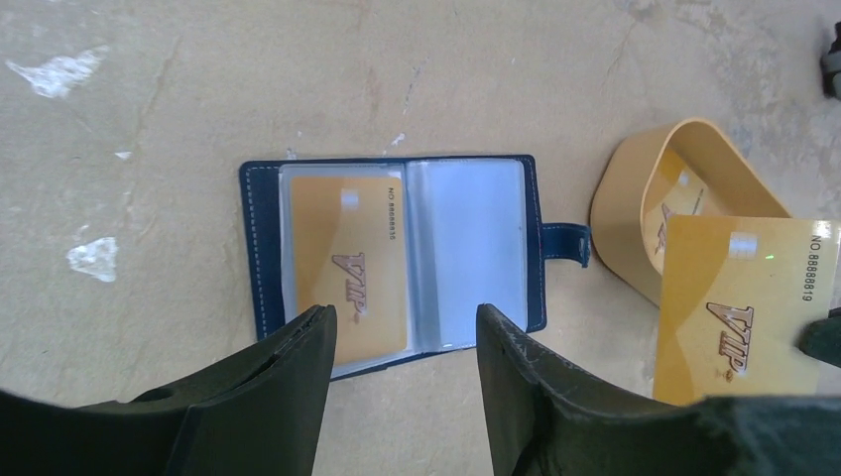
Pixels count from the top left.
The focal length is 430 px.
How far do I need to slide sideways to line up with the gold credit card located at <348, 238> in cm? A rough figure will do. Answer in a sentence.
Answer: The lateral offset of the gold credit card located at <348, 238> from the gripper fingertips is 3 centimeters left.
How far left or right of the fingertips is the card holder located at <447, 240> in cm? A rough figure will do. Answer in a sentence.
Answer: To line the gripper up with the card holder located at <447, 240>, it needs to move 2 centimeters right.
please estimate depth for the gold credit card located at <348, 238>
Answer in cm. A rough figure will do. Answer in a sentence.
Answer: The z-distance from the camera to the gold credit card located at <348, 238> is 19 centimeters.
